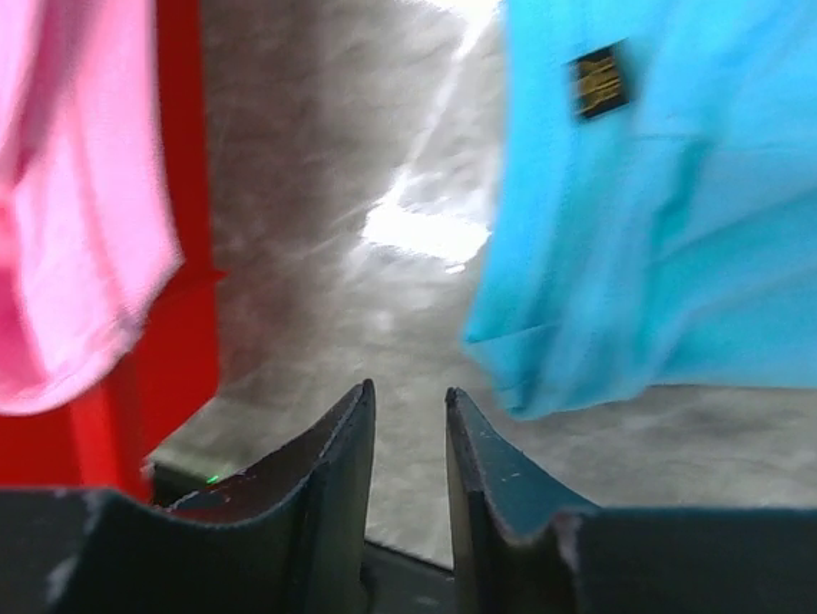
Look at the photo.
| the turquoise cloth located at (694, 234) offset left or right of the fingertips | 8.3 centimeters to the right |
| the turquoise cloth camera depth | 16.6 centimeters |
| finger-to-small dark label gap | 10.4 centimeters |
